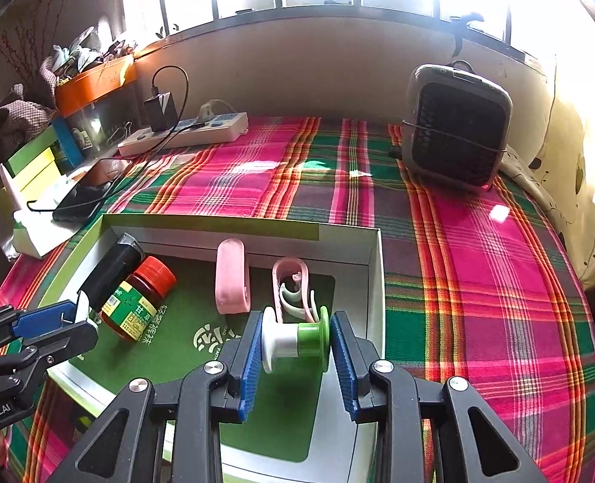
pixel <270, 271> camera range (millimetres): 174
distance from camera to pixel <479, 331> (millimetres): 131
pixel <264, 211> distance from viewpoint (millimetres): 226
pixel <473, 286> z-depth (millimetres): 157
